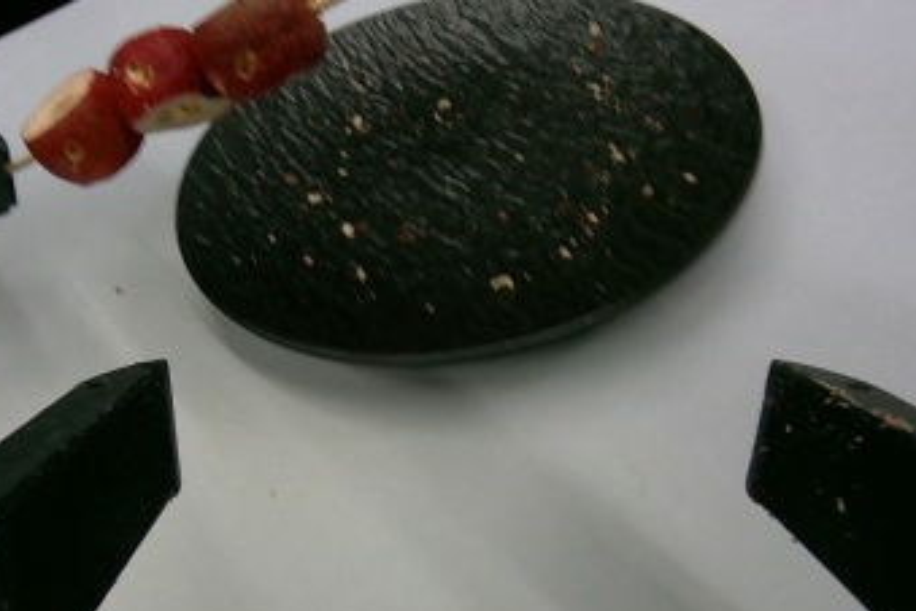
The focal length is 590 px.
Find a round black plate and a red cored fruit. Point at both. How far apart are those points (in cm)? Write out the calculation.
Round black plate: at (476, 182), depth ~ 21.5 cm
Red cored fruit: at (79, 139), depth ~ 15.1 cm
Offset in the image plane ~ 11.1 cm
Depth offset = 21.5 - 15.1 = 6.4 cm
Straight-line distance = sqrt(offset in the image plane**2 + depth offset**2) = sqrt(11.1**2 + 6.4**2) = 12.8 cm
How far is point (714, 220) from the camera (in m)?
0.164
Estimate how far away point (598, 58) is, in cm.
23.6
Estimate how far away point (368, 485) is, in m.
0.163
